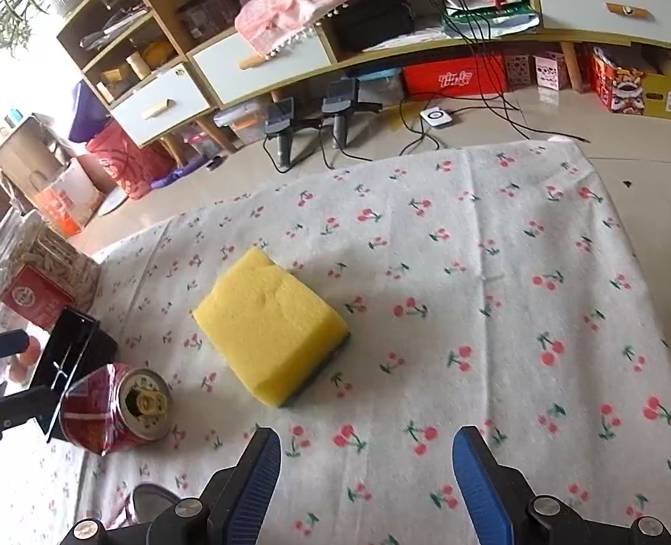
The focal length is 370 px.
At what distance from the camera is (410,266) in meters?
0.218

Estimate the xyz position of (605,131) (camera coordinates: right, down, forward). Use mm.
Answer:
(624, -378, 683)

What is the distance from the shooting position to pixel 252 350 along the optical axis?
18.7cm

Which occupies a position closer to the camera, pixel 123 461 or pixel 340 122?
pixel 123 461

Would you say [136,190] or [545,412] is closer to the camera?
[545,412]

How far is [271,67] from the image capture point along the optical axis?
930mm

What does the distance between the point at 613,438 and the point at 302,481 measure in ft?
0.501

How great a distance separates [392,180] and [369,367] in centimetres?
14.7

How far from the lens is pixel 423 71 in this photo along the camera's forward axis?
3.020ft

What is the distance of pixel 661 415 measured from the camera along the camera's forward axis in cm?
11.6

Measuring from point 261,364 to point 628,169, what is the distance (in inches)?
32.12

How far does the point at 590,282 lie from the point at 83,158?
81.19 inches

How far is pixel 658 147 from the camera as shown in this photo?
59.7 cm

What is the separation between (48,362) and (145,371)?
18.6 centimetres

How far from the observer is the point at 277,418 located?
0.629 feet

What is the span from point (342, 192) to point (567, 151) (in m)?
0.181

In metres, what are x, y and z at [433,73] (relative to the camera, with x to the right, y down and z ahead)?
(0.255, -0.568, 0.916)

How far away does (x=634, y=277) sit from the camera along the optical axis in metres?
0.164

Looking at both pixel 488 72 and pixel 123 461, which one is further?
pixel 488 72

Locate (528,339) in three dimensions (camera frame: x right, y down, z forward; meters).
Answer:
(0.094, 0.030, 0.163)

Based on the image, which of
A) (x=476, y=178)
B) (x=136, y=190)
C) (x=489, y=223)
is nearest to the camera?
(x=489, y=223)

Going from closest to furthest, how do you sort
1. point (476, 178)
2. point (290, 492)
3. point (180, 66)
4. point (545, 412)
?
point (545, 412) < point (290, 492) < point (476, 178) < point (180, 66)

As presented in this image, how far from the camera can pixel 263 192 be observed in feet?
1.086
